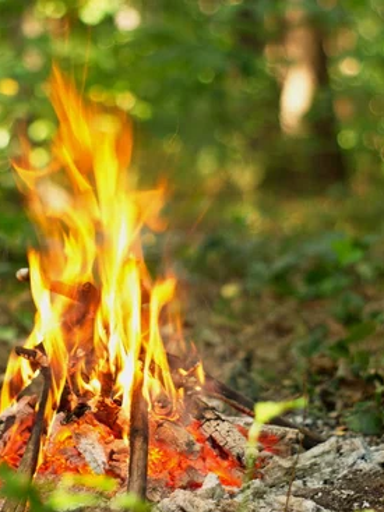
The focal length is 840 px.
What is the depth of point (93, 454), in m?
3.08
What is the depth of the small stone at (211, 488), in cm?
294.5
